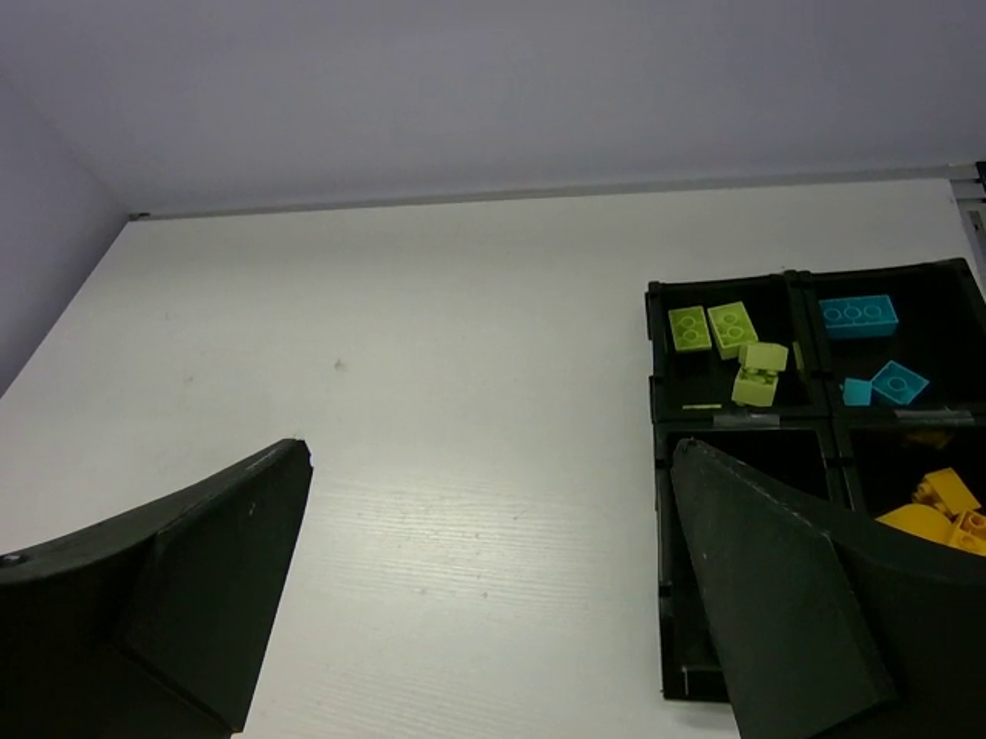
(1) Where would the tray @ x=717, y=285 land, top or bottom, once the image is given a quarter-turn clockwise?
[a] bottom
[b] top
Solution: [a]
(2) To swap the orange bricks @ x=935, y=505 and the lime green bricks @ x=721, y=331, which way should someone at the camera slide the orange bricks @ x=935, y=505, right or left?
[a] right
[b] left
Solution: [b]
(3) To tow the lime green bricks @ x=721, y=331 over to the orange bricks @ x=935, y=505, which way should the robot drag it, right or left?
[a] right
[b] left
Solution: [a]
